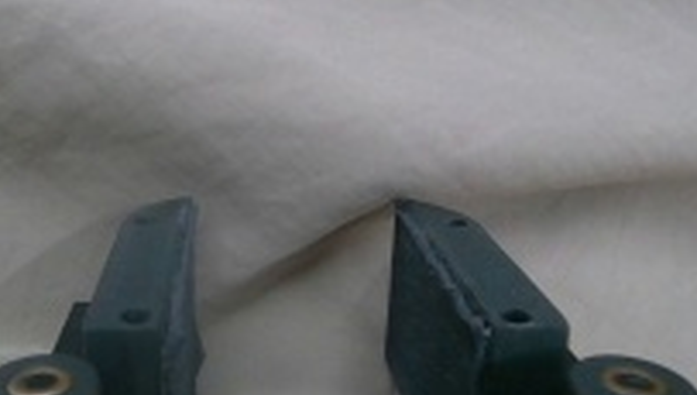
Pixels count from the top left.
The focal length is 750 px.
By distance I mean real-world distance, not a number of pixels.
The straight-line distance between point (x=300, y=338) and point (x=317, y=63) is 4.4 centimeters.
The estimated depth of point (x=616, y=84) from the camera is 14.4 centimeters.
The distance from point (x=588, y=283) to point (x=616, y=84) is 4.3 centimeters.
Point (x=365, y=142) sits 10.8 centimeters from the camera.
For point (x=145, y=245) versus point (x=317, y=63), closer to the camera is point (x=145, y=245).
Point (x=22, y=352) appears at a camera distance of 8.6 centimeters.
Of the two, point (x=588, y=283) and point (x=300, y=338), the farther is point (x=588, y=283).
